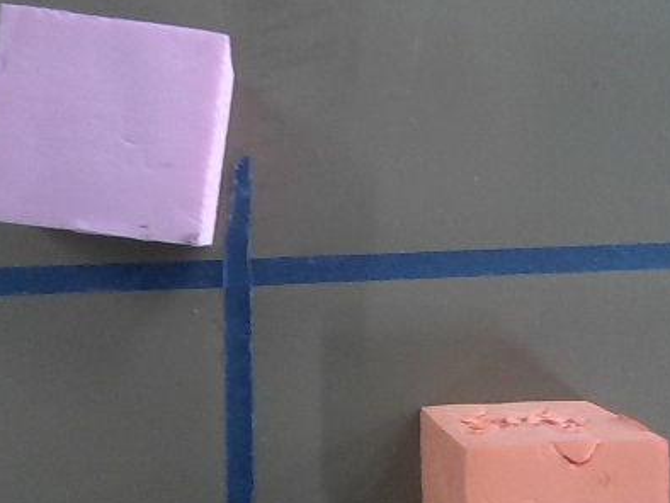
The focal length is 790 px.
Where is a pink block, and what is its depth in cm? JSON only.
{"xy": [106, 111], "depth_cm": 21.5}
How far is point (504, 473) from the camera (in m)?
0.222
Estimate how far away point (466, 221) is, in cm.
28.6
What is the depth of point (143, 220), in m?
0.215
